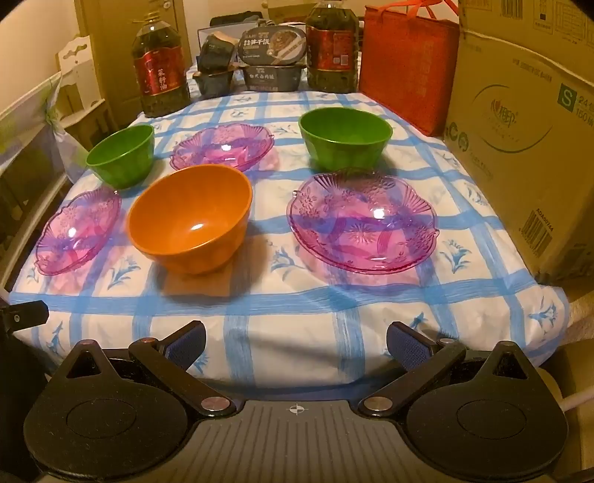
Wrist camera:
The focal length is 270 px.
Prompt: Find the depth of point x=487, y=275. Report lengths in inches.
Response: 11.8 inches

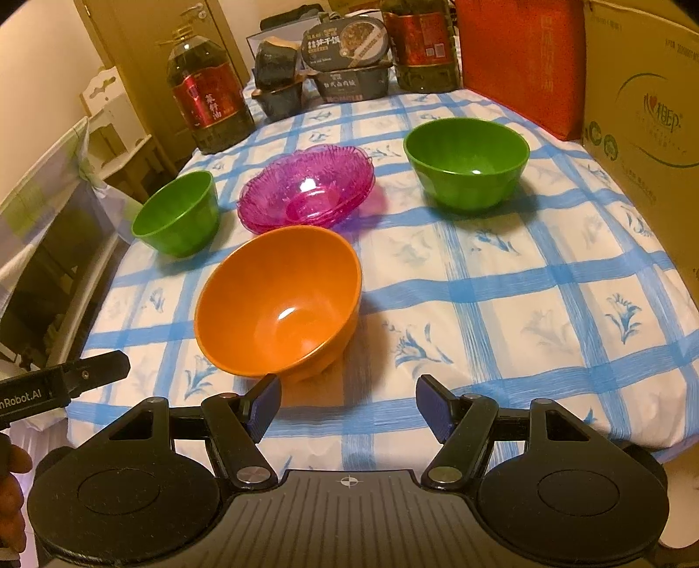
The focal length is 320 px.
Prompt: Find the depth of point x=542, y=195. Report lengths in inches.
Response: 14.0 inches

